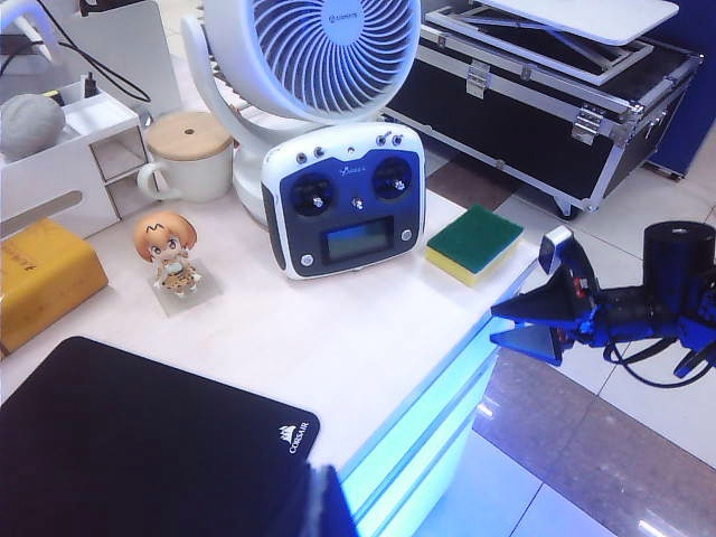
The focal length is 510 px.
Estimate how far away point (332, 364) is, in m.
0.499
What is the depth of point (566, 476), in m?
1.218
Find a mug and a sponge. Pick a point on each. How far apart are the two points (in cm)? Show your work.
Mug: pixel (203, 179), depth ≈ 63.8 cm
Sponge: pixel (471, 245), depth ≈ 58.4 cm
Difference in the image plane ≈ 33.7 cm
Depth difference = 63.8 − 58.4 = 5.4 cm
Total distance = √(difference in the image plane² + depth difference²) = √(33.7² + 5.4²) = 34.1 cm
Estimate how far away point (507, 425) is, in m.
1.301
